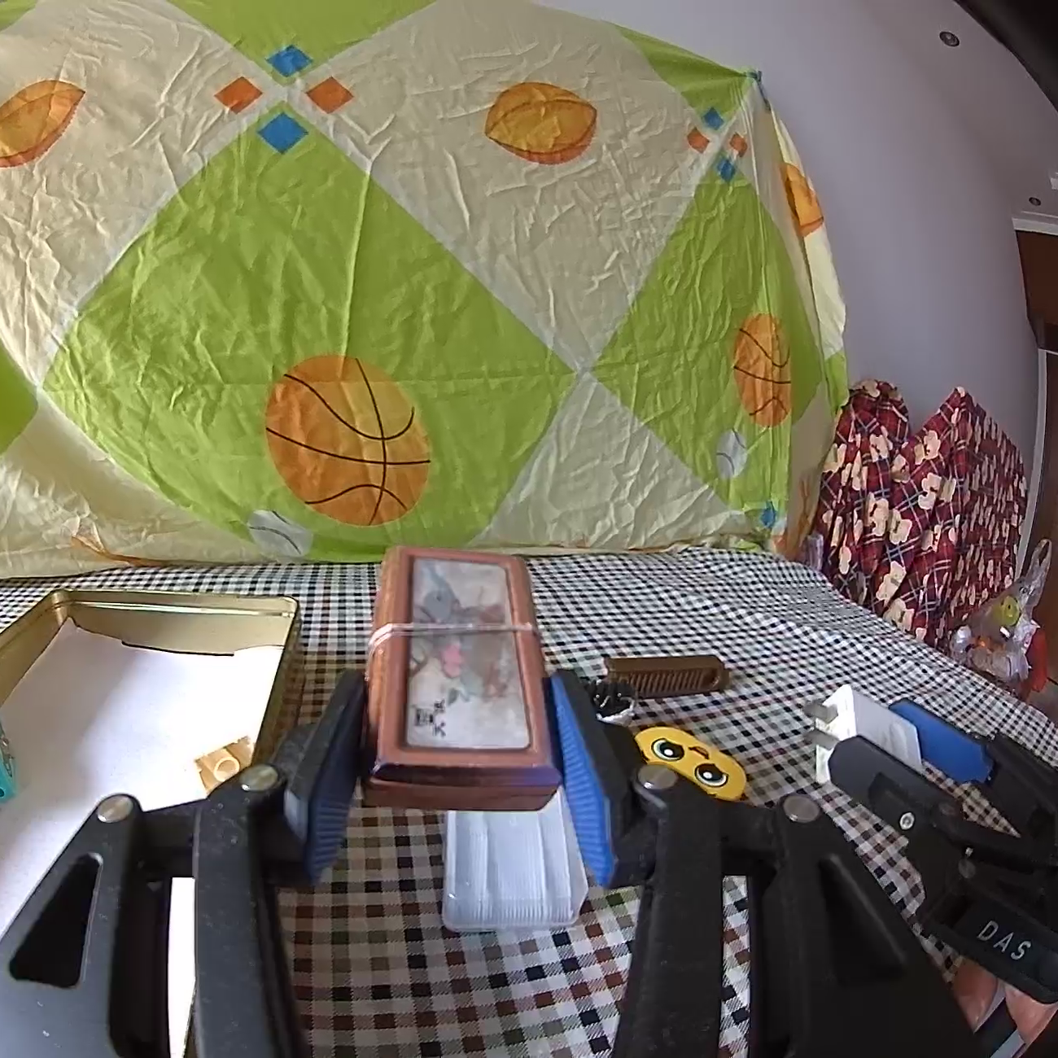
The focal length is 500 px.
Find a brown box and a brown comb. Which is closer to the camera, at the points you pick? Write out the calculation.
Brown box: at (456, 732), depth ≈ 10.0 cm
Brown comb: at (655, 677), depth ≈ 30.0 cm
Compare the depths: 10.0 < 30.0
Closer: brown box
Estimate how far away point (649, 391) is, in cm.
51.1
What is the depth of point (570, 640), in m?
0.38
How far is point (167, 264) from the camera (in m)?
0.32
